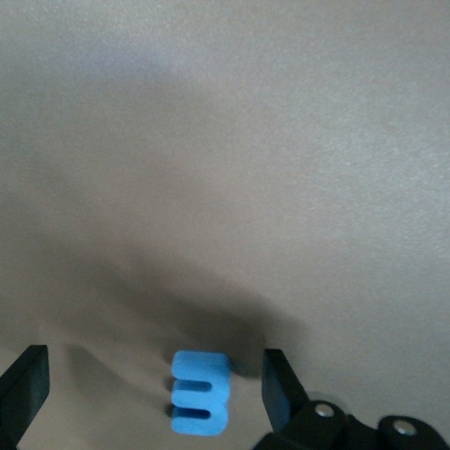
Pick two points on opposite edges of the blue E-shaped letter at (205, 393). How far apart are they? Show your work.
Physical size: about 2.3 cm
Edge pixels: (172, 392), (230, 394)
Size in the image = sqrt((230 - 172)^2 + (394 - 392)^2) = 58 px
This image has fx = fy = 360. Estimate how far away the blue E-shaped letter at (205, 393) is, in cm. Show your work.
Depth = focal length * physical size / size in the image = 360 * 2.3 / 58 = 14.3 cm
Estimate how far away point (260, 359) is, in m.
0.151
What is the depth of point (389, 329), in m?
0.141
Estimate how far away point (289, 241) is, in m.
0.137
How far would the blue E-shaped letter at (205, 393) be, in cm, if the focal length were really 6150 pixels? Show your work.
Depth = focal length * physical size / size in the image = 6150 * 2.3 / 58 = 243.9 cm
